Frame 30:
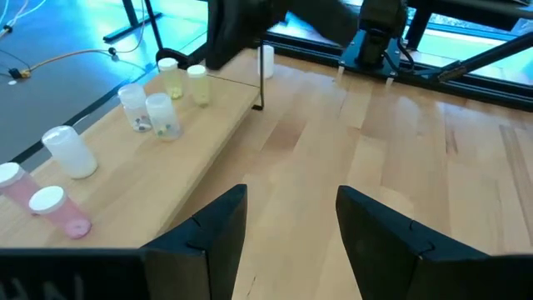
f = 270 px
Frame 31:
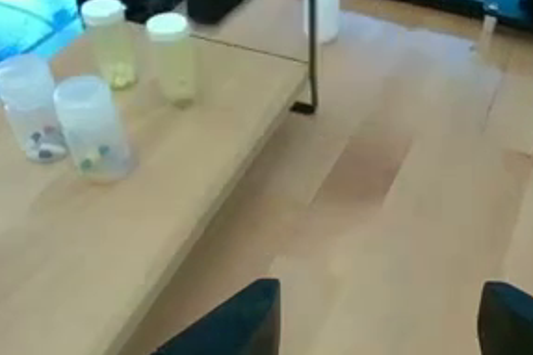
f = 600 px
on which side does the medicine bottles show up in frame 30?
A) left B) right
A
